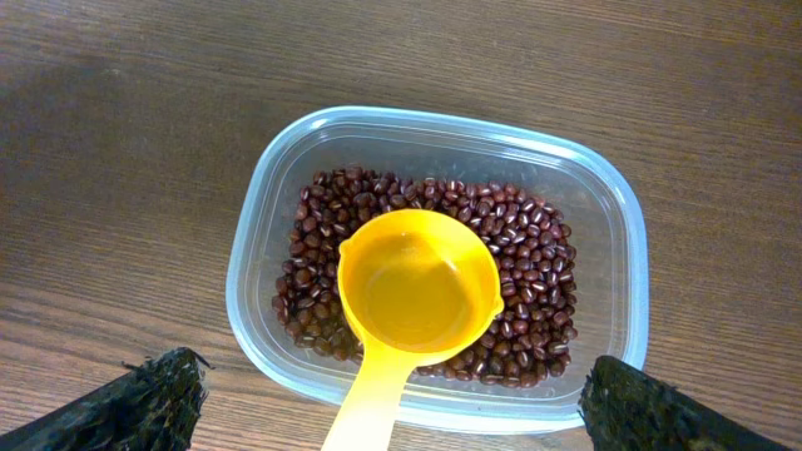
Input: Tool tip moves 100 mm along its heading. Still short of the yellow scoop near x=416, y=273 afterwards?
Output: No
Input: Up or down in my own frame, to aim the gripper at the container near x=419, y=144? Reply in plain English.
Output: In gripper coordinates, pointing straight at the container near x=419, y=144 requires the gripper to move up.
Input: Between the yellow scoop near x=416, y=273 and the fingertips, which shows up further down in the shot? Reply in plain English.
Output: In the shot, the fingertips appear further down.
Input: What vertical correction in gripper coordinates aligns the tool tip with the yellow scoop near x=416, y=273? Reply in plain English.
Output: The TCP, moving up or down in the gripper's frame to center on the yellow scoop near x=416, y=273, needs to go 2 cm down.
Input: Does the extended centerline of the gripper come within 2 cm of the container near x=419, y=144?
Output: No
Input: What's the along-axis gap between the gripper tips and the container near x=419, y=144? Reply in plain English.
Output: The remaining forward travel before the fingers are even with the container near x=419, y=144 is 11 cm.
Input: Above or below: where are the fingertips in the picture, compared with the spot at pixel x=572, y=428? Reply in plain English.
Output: The fingertips appear above the spot at pixel x=572, y=428 in the picture.
